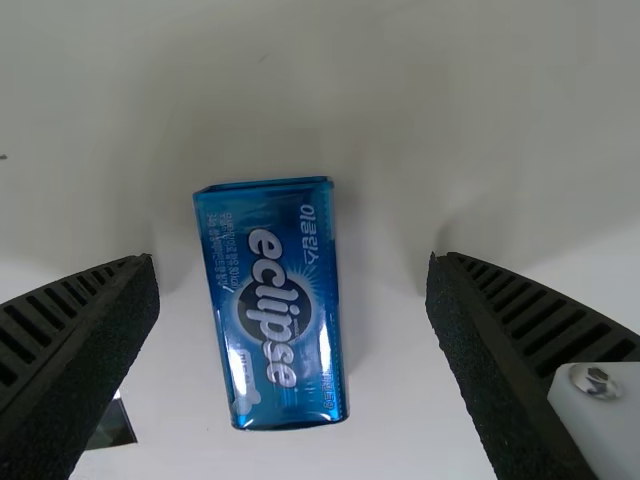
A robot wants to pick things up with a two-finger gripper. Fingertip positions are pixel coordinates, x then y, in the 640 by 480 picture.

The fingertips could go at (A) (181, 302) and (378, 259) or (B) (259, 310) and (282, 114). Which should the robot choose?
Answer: A

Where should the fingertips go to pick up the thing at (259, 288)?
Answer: [[191, 306], [372, 291]]

